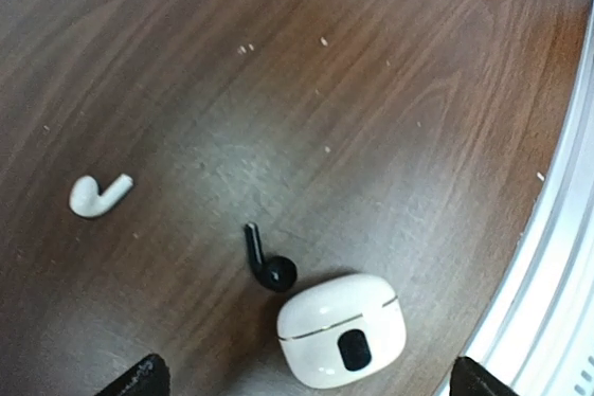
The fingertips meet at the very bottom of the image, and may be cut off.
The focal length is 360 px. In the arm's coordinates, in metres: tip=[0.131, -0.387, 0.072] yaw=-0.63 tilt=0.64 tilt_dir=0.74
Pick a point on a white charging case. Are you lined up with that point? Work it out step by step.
White charging case: at (342, 330)
Where the gripper would land if it went straight down: (293, 348)
Offset right in the image: about 0.019 m
Offset up in the image: about 0.008 m
Image right, in the arm's axes = (cos(yaw), sin(yaw)) = (cos(-0.63), sin(-0.63)) = (0.808, -0.589)
Image up, in the arm's axes = (-sin(yaw), cos(yaw)) = (0.589, 0.808)
Move = offset right * image right + offset up * image up = 0.019 * (0.808, -0.589) + 0.008 * (0.589, 0.808) = (0.020, -0.005) m
Goal = tip + move = (0.131, -0.387) + (0.020, -0.005) = (0.151, -0.392) m
Length of the move = sqrt(0.020^2 + (-0.005)^2) = 0.021 m
Lined up (within 0.02 m)? 0.021 >= 0.02, so no
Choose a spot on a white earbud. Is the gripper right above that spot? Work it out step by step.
White earbud: at (88, 203)
Where the gripper would land if it went straight down: (293, 348)
Offset right in the image: about -0.093 m
Offset up in the image: about 0.057 m
Image right, in the arm's axes = (cos(yaw), sin(yaw)) = (cos(-0.63), sin(-0.63)) = (0.808, -0.589)
Image up, in the arm's axes = (-sin(yaw), cos(yaw)) = (0.589, 0.808)
Move = offset right * image right + offset up * image up = -0.093 * (0.808, -0.589) + 0.057 * (0.589, 0.808) = (-0.042, 0.101) m
Goal = tip + move = (0.131, -0.387) + (-0.042, 0.101) = (0.089, -0.286) m
Length of the move = sqrt((-0.042)^2 + 0.101^2) = 0.109 m
Lined up (within 0.02 m)? 0.109 >= 0.02, so no
